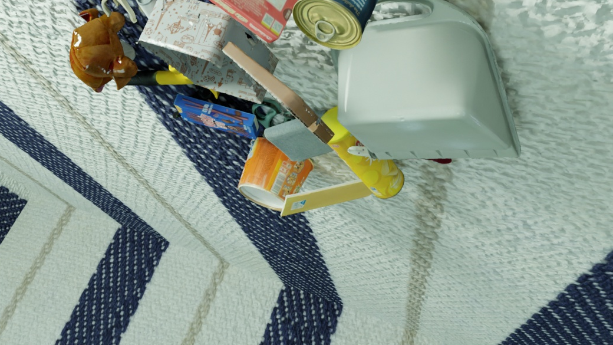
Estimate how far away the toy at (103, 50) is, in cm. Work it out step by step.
Edge pixels: (95, 9), (95, 91)
Real size across the view ≈ 14.7 cm
Size in the image = 91 − 9 = 82 px
Focal length ≈ 540 px
Distance = focal length × real size / size in the image = 540 × 14.7 / 82 = 96.8 cm
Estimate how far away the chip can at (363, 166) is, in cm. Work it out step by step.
Edge pixels: (324, 113), (397, 193)
Real size across the view ≈ 19.2 cm
Size in the image = √((397 − 324)² + (193 − 113)²) = 108 px
Distance = focal length × real size / size in the image = 540 × 19.2 / 108 = 96.0 cm
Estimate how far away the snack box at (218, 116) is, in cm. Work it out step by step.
Edge pixels: (174, 105), (262, 129)
Real size across the view ≈ 17.8 cm
Size in the image = √((262 − 174)² + (129 − 105)²) = 91 px
Distance = focal length × real size / size in the image = 540 × 17.8 / 91 = 105.6 cm
